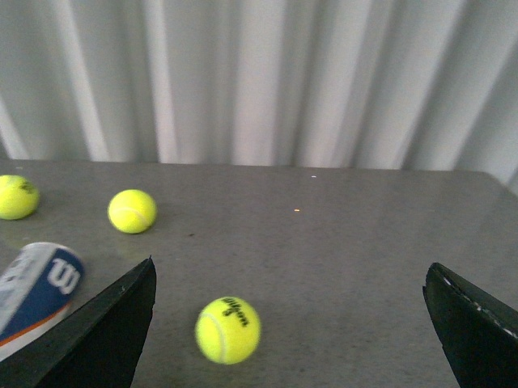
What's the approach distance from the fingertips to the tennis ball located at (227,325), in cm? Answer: Approx. 13.8 centimetres.
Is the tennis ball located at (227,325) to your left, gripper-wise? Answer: yep
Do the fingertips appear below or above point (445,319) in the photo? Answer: Above.
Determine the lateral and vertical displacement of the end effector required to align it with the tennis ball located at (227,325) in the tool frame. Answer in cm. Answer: Left 4.0 centimetres and down 20.1 centimetres.
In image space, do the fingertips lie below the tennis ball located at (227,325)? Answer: Nope.
